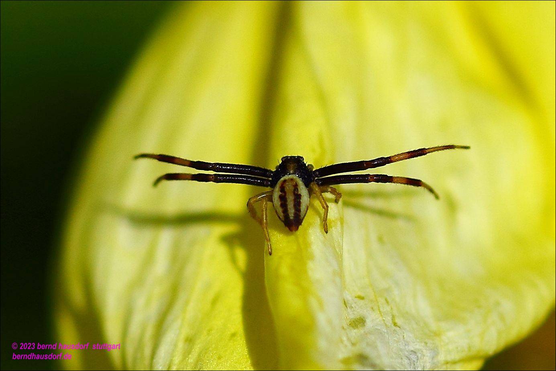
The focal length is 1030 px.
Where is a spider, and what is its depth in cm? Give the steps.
Position in the image: (296, 183)
Opposite edges: (154, 183), (468, 147)
Apparent size = √((468 − 154)² + (183 − 147)²) = 316 px
Actual size ≈ 1.5 cm
Distance from the camera = focal length × actual size / apparent size = 1030 × 1.5 / 316 = 4.9 cm
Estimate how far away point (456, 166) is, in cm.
4.9
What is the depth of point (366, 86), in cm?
4.8
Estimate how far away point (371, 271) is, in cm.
4.4
